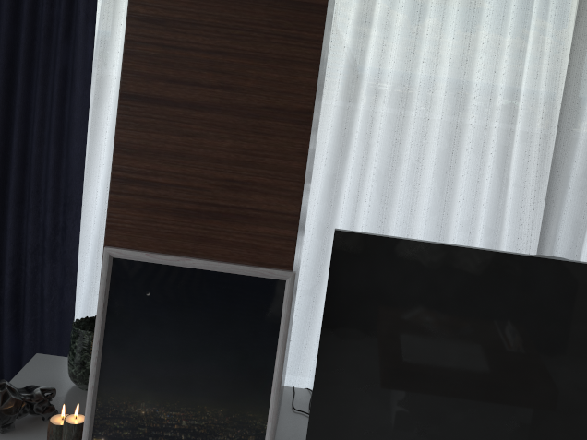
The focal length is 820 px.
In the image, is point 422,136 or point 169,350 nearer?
point 169,350

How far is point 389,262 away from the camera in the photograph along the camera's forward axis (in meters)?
2.29

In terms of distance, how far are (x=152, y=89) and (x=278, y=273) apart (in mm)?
570

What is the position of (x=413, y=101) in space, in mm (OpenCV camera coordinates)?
(525, -521, 3528)

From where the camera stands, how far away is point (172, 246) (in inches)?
85.2

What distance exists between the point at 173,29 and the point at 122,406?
1.00m

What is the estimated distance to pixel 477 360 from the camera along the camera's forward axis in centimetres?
234

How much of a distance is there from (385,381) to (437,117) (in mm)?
1544

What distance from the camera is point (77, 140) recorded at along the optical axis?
3.56 metres

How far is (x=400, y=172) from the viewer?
3604 millimetres

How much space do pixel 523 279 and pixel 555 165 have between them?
4.56 feet

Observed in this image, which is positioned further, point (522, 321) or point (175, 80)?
point (522, 321)

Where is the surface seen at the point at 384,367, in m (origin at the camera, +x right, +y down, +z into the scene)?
(0.26, 0.42, 2.37)

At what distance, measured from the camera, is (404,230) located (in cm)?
365

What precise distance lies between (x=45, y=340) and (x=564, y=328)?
240cm

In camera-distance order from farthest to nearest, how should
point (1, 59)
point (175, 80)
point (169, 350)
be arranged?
point (1, 59), point (169, 350), point (175, 80)

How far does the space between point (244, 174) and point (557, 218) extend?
198 cm

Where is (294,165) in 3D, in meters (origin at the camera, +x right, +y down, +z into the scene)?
(0.00, -0.14, 2.09)

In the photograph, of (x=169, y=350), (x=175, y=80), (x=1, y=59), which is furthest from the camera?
(x=1, y=59)

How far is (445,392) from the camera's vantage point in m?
2.37

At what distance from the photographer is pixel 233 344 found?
7.22 feet

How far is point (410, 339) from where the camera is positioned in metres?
2.34
